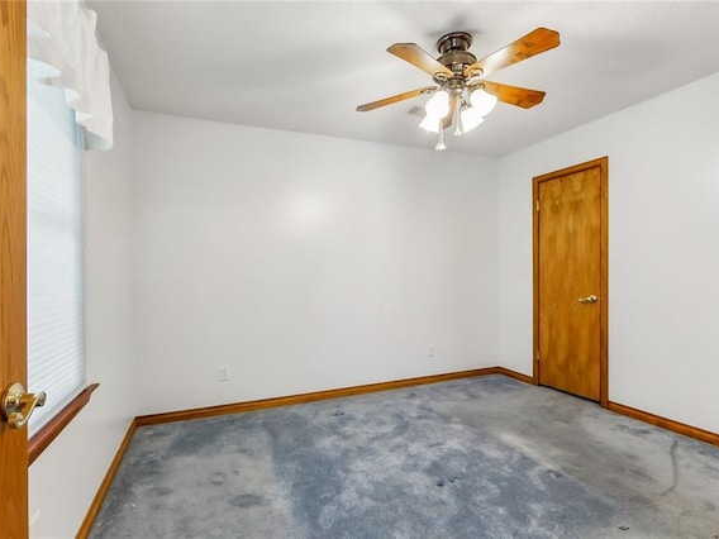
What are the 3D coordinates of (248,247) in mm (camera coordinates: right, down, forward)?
(-948, -188, 3173)

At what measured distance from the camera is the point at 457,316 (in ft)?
13.4

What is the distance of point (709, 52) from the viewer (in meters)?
2.29

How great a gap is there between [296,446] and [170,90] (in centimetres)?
256

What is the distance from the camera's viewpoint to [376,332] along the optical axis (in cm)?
367

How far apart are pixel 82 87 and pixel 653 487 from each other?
128 inches

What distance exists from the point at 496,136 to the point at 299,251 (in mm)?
2147

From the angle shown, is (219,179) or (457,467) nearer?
(457,467)

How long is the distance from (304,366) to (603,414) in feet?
8.11

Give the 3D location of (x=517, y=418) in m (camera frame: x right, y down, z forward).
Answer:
(1.23, 1.16, 2.99)

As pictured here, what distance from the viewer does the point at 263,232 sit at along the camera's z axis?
3222 millimetres

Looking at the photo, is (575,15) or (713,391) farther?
(713,391)

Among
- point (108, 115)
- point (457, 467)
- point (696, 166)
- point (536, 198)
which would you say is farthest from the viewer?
point (536, 198)

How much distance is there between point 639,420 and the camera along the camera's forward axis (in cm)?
295

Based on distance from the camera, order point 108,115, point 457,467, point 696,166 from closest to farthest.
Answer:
point 108,115
point 457,467
point 696,166

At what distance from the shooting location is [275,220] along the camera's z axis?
3.27 meters

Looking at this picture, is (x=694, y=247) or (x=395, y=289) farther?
(x=395, y=289)

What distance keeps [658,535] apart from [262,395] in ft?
8.59

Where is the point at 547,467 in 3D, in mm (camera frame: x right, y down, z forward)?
(1095, 1159, 2243)

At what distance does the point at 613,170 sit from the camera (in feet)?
10.4

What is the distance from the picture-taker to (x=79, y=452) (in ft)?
5.09

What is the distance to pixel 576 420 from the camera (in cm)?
295

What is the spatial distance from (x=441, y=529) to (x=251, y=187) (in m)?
2.71
